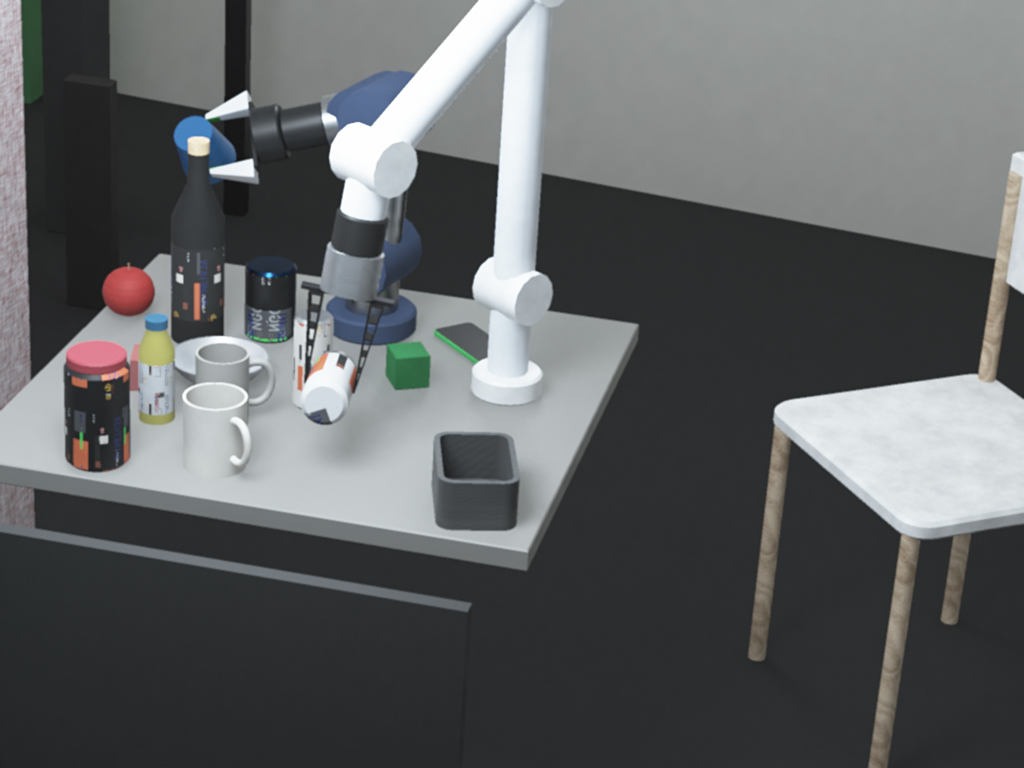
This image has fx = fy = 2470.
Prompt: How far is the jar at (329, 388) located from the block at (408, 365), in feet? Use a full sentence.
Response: Taking depth into account, the jar at (329, 388) and the block at (408, 365) are 1.1 ft apart.

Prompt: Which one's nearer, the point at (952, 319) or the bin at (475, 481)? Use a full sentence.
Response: The point at (952, 319) and the bin at (475, 481) differ in depth, and the closer of them is the bin at (475, 481).

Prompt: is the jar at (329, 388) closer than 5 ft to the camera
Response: No.

